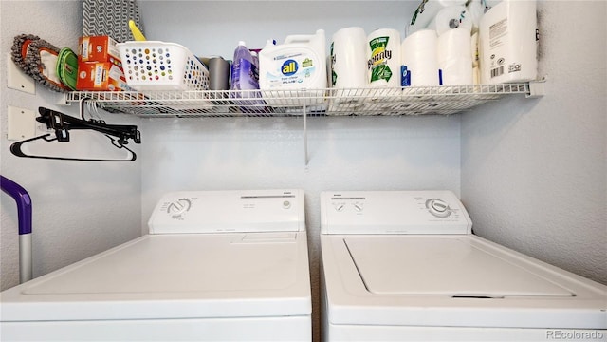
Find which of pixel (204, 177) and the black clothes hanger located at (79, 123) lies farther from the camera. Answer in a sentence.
It's pixel (204, 177).

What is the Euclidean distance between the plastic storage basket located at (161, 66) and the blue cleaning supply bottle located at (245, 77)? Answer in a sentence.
My estimate is 28.4 cm.

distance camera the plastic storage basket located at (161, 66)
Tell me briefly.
Roughly 98.4 cm.

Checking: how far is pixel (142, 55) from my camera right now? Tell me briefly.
98.1 cm or so.

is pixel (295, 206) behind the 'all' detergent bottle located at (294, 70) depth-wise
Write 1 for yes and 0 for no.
1

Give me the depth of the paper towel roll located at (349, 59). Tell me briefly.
About 106.5 cm from the camera.

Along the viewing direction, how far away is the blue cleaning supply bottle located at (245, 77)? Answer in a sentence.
The blue cleaning supply bottle located at (245, 77) sits about 110.5 cm away.

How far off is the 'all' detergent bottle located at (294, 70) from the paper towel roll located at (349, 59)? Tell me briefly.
Close to 20.7 cm.

